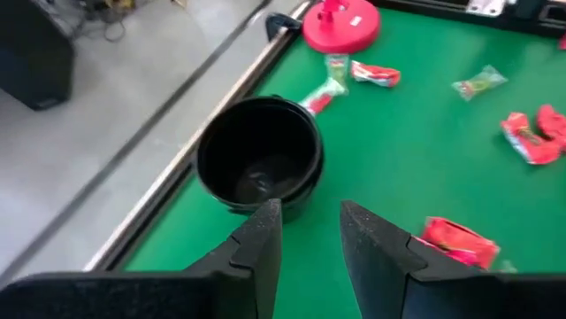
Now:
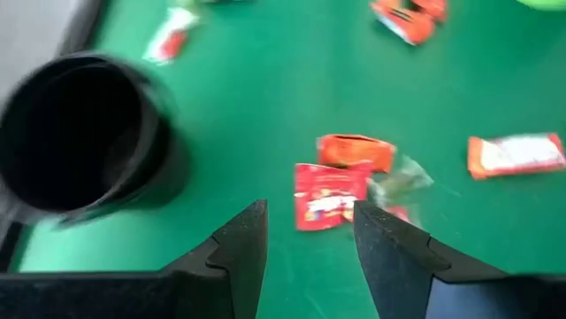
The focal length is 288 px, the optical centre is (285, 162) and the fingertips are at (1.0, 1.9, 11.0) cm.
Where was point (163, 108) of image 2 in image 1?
[321, 150]
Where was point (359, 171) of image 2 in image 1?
[459, 258]
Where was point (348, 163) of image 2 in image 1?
[449, 247]
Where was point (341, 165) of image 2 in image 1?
[443, 247]
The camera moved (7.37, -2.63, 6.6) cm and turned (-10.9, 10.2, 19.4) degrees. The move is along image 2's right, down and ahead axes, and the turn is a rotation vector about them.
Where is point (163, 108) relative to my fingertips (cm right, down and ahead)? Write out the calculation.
Same point in image 1: (321, 150)
Lens distortion: small
With the camera's turn undone = (321, 150) rotated by (10.9, -10.2, -19.4) degrees = (255, 92)
Disparity in x = 255 - 163 = 92 px
Pixels from centre = 255 - 285 = -30 px
Depth = (focal length · move right - pixels from centre · move ahead) / disparity = (288 · 7.37 - (-30) · 6.6) / 92 = (2122.56 - (-198)) / 92 = 2320.56 / 92 = 25.2 cm
Right of the camera = (x - centre x) · depth / focal length = (163 - 285) · 25.2 / 288 = -10.7 cm
Down from the camera = (y - centre y) · depth / focal length = (108 - 162) · 25.2 / 288 = -4.7 cm
Offset = (right, down, depth) - fingertips = (-10.7, -4.7, 25.2) - (1.0, 1.9, 11.0) = (-11.7, -6.6, 14.2) cm
Between the fingers? no
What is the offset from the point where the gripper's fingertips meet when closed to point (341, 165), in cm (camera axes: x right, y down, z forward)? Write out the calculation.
Same point in image 1: (443, 247)
Lens distortion: small
With the camera's turn undone = (443, 247) rotated by (10.9, -10.2, -19.4) degrees = (388, 144)
Disparity in x = 388 - 341 = 47 px
Pixels from centre = 388 - 285 = 103 px
Depth = (focal length · move right - pixels from centre · move ahead) / disparity = (288 · 7.37 - 103 · 6.6) / 47 = (2122.56 - 679.8) / 47 = 1442.76 / 47 = 30.7 cm
Right of the camera = (x - centre x) · depth / focal length = (341 - 285) · 30.7 / 288 = 6.0 cm
Down from the camera = (y - centre y) · depth / focal length = (165 - 162) · 30.7 / 288 = 0.3 cm
Offset = (right, down, depth) - fingertips = (6.0, 0.3, 30.7) - (1.0, 1.9, 11.0) = (5.0, -1.6, 19.7) cm
Between the fingers? no
